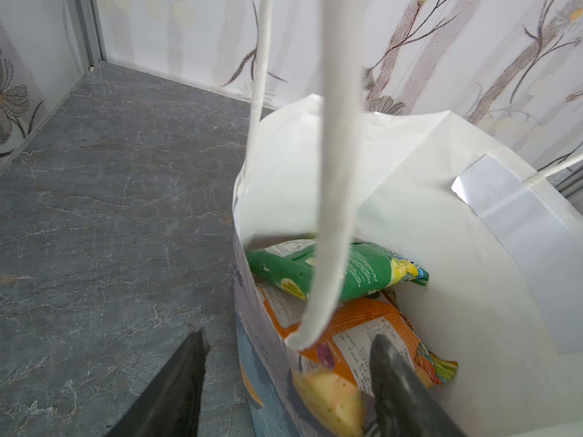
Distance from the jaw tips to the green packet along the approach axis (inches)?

approx. 4.2 inches

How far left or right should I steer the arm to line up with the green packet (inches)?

2.8 inches right

